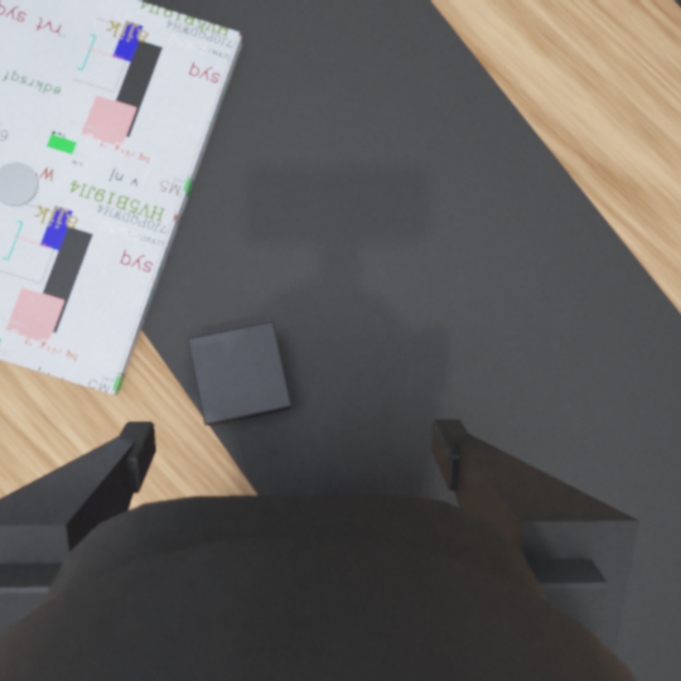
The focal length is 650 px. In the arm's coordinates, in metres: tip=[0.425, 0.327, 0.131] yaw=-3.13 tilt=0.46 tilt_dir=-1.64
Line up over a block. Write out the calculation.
Block: pixel (238, 373)
Spot straight below the gripper: (282, 433)
Offset right in the image ≈ -0.018 m
Offset up in the image ≈ 0.023 m
Image right, in the arm's axes = (cos(yaw), sin(yaw)) = (cos(-3.13), sin(-3.13)) = (-1.000, -0.012)
Image up, in the arm's axes = (-sin(yaw), cos(yaw)) = (0.012, -1.000)
Move = offset right * image right + offset up * image up = -0.018 * (-1.000, -0.012) + 0.023 * (0.012, -1.000) = (0.018, -0.023) m
Target = tip + move = (0.425, 0.327) + (0.018, -0.023) = (0.443, 0.304) m
Length of the move = sqrt(0.018^2 + (-0.023)^2) = 0.029 m
Lined up already (within 0.02 m)? 0.029 >= 0.02, so no
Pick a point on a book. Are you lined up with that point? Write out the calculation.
Book: pixel (95, 162)
Spot straight below the gripper: (282, 433)
Offset right in the image ≈ -0.084 m
Offset up in the image ≈ 0.122 m
Image right, in the arm's axes = (cos(yaw), sin(yaw)) = (cos(-3.13), sin(-3.13)) = (-1.000, -0.012)
Image up, in the arm's axes = (-sin(yaw), cos(yaw)) = (0.012, -1.000)
Move = offset right * image right + offset up * image up = -0.084 * (-1.000, -0.012) + 0.122 * (0.012, -1.000) = (0.085, -0.121) m
Target = tip + move = (0.425, 0.327) + (0.085, -0.121) = (0.510, 0.206) m
Length of the move = sqrt(0.085^2 + (-0.121)^2) = 0.148 m
Lined up (within 0.02 m)? 0.148 >= 0.02, so no
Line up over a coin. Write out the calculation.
Coin: pixel (15, 184)
Spot straight below the gripper: (282, 433)
Offset right in the image ≈ -0.118 m
Offset up in the image ≈ 0.110 m
Image right, in the arm's axes = (cos(yaw), sin(yaw)) = (cos(-3.13), sin(-3.13)) = (-1.000, -0.012)
Image up, in the arm's axes = (-sin(yaw), cos(yaw)) = (0.012, -1.000)
Move = offset right * image right + offset up * image up = -0.118 * (-1.000, -0.012) + 0.110 * (0.012, -1.000) = (0.119, -0.109) m
Target = tip + move = (0.425, 0.327) + (0.119, -0.109) = (0.544, 0.218) m
Length of the move = sqrt(0.119^2 + (-0.109)^2) = 0.161 m
Lined up already (within 0.02 m)? 0.161 >= 0.02, so no
